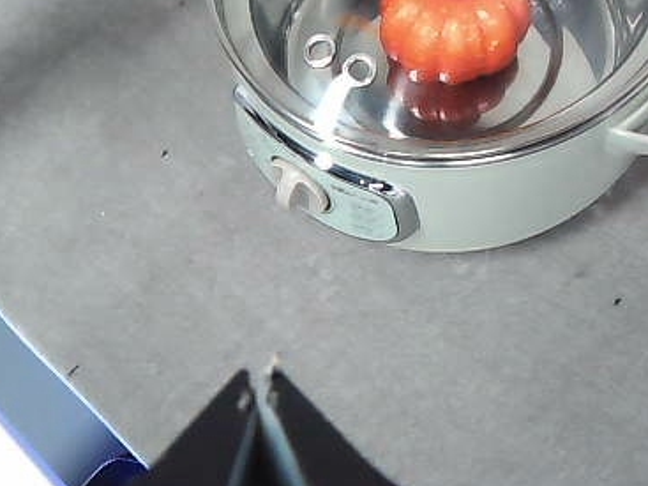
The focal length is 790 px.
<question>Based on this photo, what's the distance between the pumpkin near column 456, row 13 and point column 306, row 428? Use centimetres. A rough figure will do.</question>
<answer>Roughly 35 cm.</answer>
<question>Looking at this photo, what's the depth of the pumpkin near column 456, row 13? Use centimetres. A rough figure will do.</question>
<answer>Roughly 42 cm.</answer>
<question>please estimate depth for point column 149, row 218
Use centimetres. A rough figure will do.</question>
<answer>Roughly 52 cm.</answer>
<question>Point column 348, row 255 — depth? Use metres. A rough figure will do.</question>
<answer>Roughly 0.50 m.</answer>
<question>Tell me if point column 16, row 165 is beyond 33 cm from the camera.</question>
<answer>Yep.</answer>
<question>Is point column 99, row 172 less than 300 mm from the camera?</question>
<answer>Nope.</answer>
